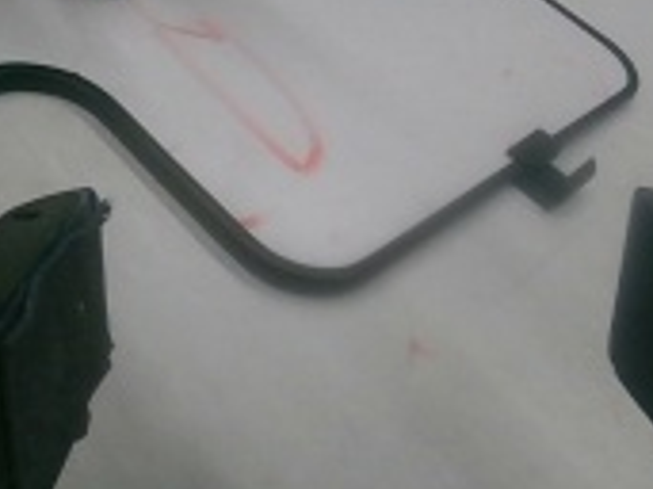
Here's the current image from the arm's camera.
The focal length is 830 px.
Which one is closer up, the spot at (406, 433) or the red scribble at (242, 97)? The closer one is the spot at (406, 433).
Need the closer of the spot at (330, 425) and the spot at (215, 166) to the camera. That's the spot at (330, 425).
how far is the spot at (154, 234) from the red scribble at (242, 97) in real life approx 1.8 inches
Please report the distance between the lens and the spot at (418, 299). Looks like 6.9 inches.
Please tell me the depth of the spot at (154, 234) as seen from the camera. The camera is 6.4 inches from the spot at (154, 234).
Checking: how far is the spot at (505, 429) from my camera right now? I'd say 6.3 inches.
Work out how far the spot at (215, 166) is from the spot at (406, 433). Just about 2.7 inches.
